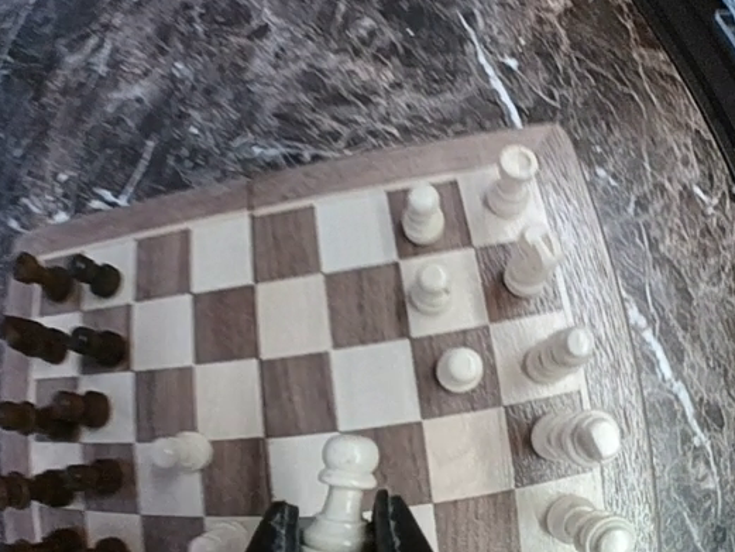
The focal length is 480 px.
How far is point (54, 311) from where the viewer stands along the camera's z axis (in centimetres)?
20.0

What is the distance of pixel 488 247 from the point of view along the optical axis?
185 mm

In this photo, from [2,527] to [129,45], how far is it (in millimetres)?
329

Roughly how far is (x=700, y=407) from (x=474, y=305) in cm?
11.8

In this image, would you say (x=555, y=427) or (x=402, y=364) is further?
(x=402, y=364)

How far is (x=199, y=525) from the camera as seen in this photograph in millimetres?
164

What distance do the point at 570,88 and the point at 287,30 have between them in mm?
170

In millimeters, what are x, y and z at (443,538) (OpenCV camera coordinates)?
(28, 93, 154)

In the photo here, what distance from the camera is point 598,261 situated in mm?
177

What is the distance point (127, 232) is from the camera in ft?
0.68

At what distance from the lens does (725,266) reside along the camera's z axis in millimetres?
191

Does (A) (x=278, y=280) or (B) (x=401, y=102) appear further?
(B) (x=401, y=102)

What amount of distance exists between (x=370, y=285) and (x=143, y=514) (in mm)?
132

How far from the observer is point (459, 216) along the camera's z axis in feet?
0.62

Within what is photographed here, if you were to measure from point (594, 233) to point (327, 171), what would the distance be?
114mm

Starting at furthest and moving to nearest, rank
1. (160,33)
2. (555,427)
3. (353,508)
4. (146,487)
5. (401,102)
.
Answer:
(160,33) > (401,102) > (146,487) > (555,427) > (353,508)

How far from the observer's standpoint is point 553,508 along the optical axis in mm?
150

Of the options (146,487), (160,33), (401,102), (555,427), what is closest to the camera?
(555,427)

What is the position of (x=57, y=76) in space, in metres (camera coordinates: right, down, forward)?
(-0.236, -0.153, 0.296)

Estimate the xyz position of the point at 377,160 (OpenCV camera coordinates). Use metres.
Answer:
(0.004, -0.049, 0.202)

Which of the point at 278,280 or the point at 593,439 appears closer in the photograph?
the point at 593,439

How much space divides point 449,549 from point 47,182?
0.999 feet

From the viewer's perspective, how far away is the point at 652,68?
22.8 cm
